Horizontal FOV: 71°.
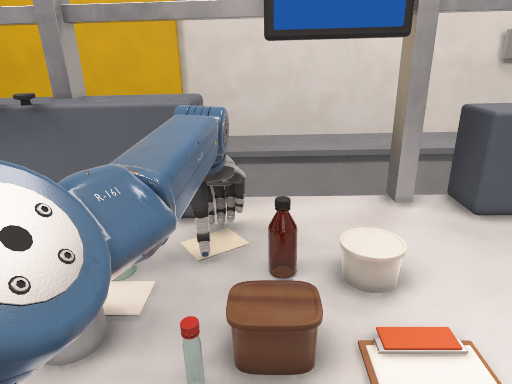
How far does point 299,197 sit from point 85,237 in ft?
2.890

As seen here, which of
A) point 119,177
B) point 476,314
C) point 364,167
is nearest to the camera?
point 119,177

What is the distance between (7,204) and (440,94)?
371.9 cm

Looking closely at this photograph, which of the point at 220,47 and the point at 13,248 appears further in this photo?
the point at 220,47

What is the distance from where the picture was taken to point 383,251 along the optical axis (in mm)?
618

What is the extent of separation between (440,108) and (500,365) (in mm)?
3339

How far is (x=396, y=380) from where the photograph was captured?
1.478ft

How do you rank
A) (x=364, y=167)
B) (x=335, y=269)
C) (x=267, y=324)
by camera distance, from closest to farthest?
1. (x=267, y=324)
2. (x=335, y=269)
3. (x=364, y=167)

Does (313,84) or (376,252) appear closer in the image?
(376,252)

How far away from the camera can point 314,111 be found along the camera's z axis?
3389 millimetres

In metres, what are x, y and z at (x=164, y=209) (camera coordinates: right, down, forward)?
(-0.078, 0.015, 0.308)

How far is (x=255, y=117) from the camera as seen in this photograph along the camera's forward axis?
3424 mm

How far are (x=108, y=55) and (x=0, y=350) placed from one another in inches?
138.07

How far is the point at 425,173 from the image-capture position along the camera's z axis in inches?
95.80

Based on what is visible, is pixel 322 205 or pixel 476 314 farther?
pixel 322 205

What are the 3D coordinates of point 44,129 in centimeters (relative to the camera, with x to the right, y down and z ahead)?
(-50.1, -14.8, 85.8)

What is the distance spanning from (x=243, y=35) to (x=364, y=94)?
1.214 meters

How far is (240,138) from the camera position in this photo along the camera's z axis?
273.2 centimetres

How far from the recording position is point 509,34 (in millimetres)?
3051

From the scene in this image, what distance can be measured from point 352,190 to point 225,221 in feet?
5.710

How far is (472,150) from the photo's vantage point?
35.89 inches

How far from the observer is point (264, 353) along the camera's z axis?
459 millimetres

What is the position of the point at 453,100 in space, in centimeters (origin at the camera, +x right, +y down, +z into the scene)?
(181.2, -84.0, 332.0)
